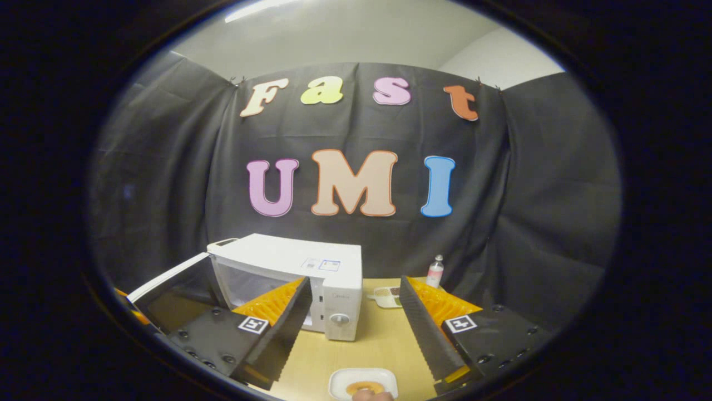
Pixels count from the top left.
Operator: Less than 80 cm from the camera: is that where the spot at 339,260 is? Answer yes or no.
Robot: yes
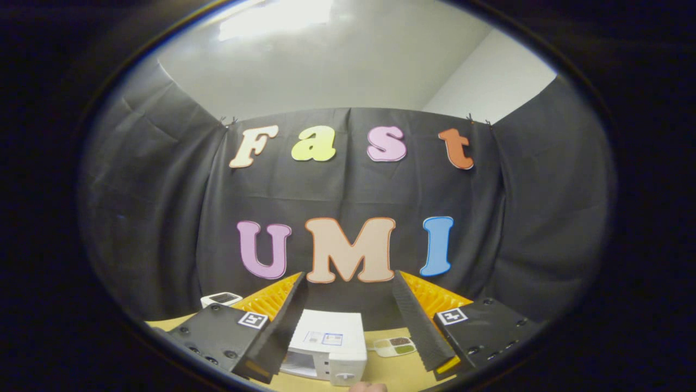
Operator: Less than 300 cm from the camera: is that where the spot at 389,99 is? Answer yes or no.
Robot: yes
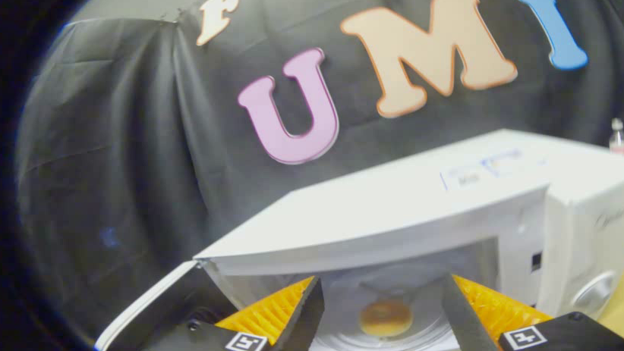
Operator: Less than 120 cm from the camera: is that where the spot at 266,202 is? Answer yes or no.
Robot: yes
